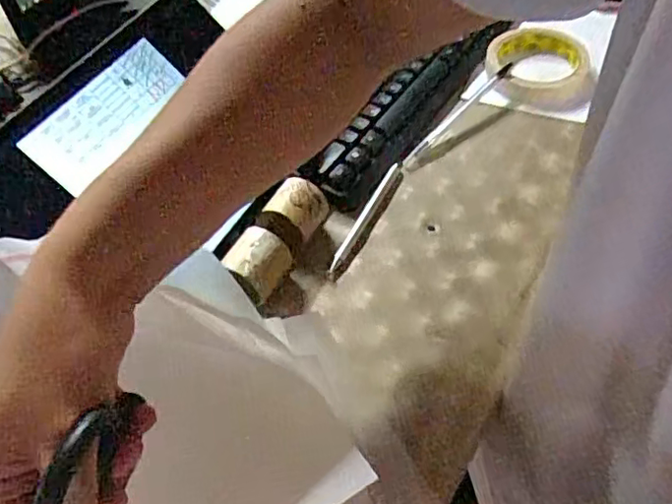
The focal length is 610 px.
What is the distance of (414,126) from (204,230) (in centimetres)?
29.7

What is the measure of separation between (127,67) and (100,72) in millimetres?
20

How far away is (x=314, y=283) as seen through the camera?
0.470 metres

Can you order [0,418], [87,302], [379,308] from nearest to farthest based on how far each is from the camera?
[0,418]
[87,302]
[379,308]

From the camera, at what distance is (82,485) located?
0.746 feet

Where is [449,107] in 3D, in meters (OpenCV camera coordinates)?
(0.109, -0.139, 0.592)

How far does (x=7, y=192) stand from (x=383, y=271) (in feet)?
0.889

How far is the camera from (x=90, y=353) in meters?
0.245

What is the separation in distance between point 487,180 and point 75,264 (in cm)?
37.4

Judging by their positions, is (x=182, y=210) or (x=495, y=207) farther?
(x=495, y=207)

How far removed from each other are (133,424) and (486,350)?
254mm

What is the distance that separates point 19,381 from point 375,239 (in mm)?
317

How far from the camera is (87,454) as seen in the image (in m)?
0.231

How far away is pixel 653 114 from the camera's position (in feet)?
0.817

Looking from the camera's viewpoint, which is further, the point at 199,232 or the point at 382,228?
the point at 382,228

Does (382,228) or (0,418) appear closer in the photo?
(0,418)

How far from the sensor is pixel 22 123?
38.8cm

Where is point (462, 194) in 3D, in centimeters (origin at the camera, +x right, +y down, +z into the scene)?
(10.8, -4.9, 52.4)

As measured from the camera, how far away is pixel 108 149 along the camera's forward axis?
421 millimetres

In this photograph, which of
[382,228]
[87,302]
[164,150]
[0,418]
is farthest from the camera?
[382,228]

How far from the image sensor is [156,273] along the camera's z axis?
29.3cm

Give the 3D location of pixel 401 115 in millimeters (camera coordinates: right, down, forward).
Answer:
(59, -123, 552)

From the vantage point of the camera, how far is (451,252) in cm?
48.7
